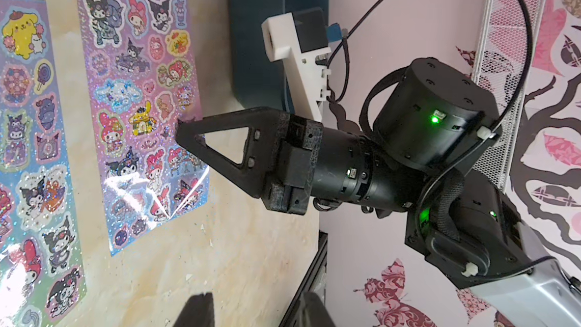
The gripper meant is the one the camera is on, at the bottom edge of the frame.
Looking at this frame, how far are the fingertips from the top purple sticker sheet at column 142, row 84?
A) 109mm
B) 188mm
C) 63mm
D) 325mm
B
